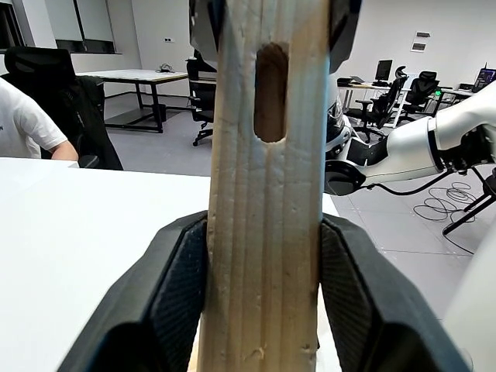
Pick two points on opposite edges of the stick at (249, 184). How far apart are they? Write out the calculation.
Real size ≈ 3.9 cm
Edge pixels: (211, 183), (322, 188)
Size in the image = √((322 − 211)² + (188 − 183)²) = 111 px
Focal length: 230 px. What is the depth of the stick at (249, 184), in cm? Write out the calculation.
Distance from the camera = focal length × real size ÷ size in the image = 230 × 3.9 ÷ 111 = 8.1 cm
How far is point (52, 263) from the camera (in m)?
0.396
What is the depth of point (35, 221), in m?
0.482
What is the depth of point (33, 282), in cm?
36.2
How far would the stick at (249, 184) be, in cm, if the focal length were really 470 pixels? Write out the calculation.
Distance from the camera = focal length × real size ÷ size in the image = 470 × 3.9 ÷ 111 = 16.5 cm
